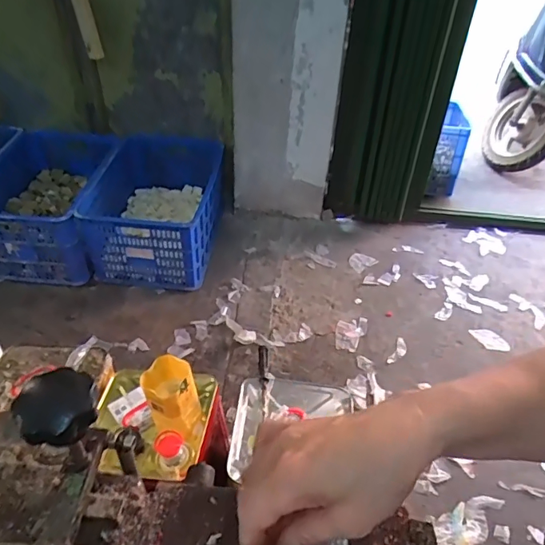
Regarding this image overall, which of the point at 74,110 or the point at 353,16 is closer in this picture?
the point at 353,16

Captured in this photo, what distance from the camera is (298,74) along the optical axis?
165.1cm

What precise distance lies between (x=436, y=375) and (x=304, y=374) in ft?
1.448

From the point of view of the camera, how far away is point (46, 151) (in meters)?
1.954

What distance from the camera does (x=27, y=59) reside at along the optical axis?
70.84 inches

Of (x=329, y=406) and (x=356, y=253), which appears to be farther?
(x=356, y=253)

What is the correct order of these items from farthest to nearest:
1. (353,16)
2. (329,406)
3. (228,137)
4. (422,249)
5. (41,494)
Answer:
(422,249) → (228,137) → (353,16) → (329,406) → (41,494)

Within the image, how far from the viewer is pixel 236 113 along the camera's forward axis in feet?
5.796

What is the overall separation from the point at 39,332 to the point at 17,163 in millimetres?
741

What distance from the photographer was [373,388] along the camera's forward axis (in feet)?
4.803

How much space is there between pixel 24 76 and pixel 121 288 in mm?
922

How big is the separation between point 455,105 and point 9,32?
2147 mm

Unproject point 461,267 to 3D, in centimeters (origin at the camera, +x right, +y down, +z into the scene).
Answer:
(79.6, -2.2, 200.4)

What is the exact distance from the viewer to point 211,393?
1.001 meters

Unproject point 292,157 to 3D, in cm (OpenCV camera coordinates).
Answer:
(7.8, -45.9, 189.2)

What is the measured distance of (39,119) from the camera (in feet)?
6.433

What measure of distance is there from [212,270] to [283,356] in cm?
47.1

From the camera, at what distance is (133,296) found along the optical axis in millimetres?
1722

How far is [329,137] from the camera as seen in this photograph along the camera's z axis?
1.863 meters

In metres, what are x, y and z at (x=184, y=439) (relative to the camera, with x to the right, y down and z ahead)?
(-0.172, 0.328, 0.937)

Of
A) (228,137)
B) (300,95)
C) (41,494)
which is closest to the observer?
(41,494)

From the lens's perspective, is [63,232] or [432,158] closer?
[63,232]

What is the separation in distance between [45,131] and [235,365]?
4.070 ft
